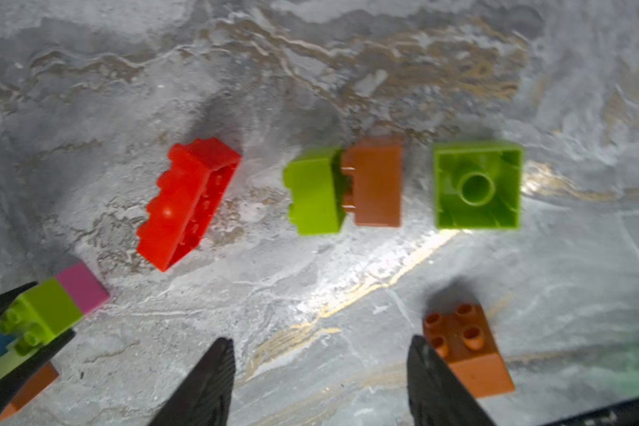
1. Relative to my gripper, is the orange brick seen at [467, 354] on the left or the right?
Right.
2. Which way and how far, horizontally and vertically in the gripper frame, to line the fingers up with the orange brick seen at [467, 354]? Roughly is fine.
Right by 0.06 m, then down by 0.04 m.
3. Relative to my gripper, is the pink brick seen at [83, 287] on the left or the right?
Left.
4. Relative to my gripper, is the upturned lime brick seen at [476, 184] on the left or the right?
Right.
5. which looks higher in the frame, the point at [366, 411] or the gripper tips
The gripper tips.
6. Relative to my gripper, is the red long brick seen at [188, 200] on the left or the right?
Left.
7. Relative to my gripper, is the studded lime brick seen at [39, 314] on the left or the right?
Left.
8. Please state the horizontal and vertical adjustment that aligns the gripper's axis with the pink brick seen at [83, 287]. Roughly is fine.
Left by 0.16 m, then down by 0.07 m.
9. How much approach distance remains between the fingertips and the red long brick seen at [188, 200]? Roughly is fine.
0.06 m.
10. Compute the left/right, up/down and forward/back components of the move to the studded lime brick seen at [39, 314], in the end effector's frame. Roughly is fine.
Left by 0.17 m, then down by 0.06 m, then forward by 0.07 m.
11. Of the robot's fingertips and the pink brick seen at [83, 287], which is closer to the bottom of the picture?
The robot's fingertips.
